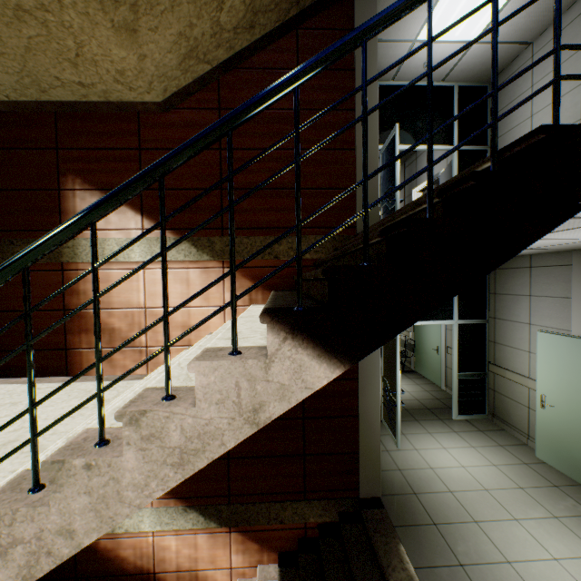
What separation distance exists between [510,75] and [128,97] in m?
6.41

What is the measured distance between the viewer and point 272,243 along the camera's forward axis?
3.85 feet

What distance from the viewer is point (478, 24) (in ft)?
14.6

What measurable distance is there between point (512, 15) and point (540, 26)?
536 cm

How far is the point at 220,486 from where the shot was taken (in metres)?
3.84

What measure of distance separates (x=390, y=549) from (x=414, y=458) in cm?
183

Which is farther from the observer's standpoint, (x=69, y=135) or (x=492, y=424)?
(x=492, y=424)

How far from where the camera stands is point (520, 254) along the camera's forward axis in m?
4.86

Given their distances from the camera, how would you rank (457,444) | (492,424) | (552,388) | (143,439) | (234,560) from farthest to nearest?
(492,424) → (457,444) → (552,388) → (234,560) → (143,439)

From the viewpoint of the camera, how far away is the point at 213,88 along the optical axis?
3.67 metres

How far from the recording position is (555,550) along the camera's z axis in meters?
3.10

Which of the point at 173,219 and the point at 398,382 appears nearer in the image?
the point at 173,219

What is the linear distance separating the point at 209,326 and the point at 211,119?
2.63m

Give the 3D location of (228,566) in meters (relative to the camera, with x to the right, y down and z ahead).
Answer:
(-0.83, 3.68, 3.88)

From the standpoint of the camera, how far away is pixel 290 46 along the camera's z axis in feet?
12.1

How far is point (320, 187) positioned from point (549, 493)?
5.11 m

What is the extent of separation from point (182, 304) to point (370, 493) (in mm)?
4113

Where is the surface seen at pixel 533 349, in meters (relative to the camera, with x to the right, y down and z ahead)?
(4.12, 1.01, 4.93)

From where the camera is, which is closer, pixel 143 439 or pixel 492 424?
pixel 143 439

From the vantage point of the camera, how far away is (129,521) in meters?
3.77

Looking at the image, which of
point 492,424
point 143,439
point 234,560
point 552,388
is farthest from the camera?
point 492,424

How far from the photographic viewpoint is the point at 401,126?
5770mm

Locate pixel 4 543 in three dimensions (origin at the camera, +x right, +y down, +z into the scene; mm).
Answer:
(-1056, 935, 1074)
